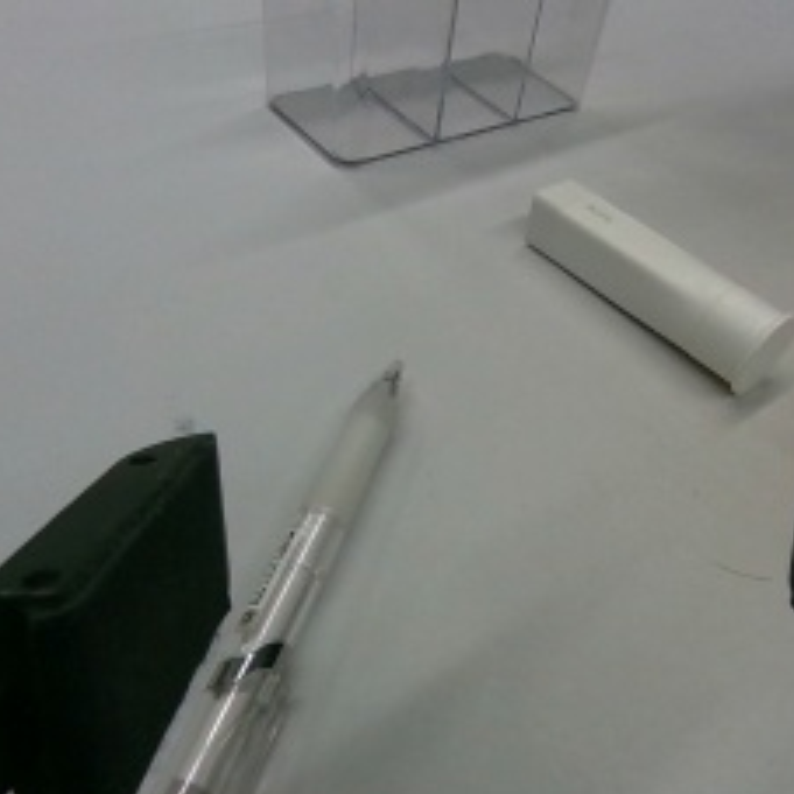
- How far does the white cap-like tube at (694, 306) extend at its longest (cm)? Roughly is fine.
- roughly 9 cm
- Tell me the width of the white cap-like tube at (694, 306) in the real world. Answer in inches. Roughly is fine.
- roughly 1 in
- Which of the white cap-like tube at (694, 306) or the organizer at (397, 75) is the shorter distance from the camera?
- the white cap-like tube
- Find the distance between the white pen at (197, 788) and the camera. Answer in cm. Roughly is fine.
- roughly 13 cm
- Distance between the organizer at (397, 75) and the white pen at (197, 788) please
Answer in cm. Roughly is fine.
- roughly 22 cm
